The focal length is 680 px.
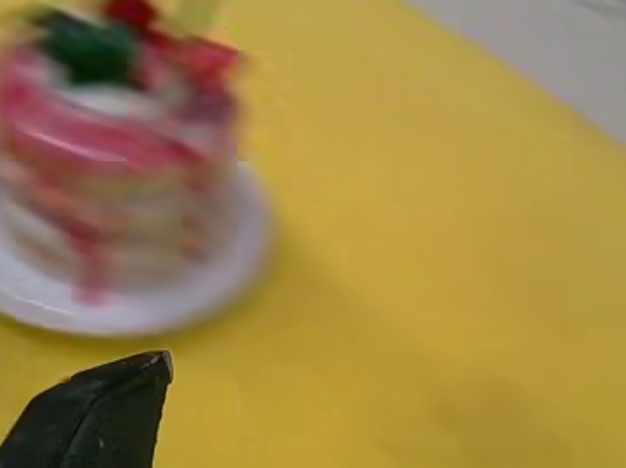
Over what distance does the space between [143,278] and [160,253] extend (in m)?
0.01

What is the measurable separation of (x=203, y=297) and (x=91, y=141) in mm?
65

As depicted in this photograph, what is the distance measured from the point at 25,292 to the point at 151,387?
15.8 cm

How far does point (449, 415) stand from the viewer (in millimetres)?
244

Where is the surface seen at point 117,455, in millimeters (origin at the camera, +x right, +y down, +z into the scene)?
(-23, 26, 80)

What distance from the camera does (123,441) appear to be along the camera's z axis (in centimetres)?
8.3

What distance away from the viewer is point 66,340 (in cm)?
23.8

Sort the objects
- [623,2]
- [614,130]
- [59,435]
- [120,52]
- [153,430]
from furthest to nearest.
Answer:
[623,2], [614,130], [120,52], [153,430], [59,435]

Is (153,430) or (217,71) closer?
(153,430)

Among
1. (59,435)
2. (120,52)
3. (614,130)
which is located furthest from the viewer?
(614,130)

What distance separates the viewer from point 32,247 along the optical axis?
240 mm

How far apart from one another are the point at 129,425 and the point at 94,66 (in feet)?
0.51

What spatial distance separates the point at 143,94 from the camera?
21.6 centimetres

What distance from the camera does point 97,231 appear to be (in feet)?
0.75

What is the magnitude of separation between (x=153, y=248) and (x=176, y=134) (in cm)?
4.1

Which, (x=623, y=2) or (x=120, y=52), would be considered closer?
(x=120, y=52)

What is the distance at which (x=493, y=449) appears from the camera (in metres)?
0.23

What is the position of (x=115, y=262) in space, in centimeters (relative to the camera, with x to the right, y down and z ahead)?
(-6.6, 1.0, 23.3)

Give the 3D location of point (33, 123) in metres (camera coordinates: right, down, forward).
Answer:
(-0.084, -0.033, 0.214)

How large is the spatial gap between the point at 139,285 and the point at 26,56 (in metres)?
0.08

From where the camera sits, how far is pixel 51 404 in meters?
0.08

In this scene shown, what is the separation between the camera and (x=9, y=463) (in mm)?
67

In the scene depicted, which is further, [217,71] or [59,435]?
[217,71]
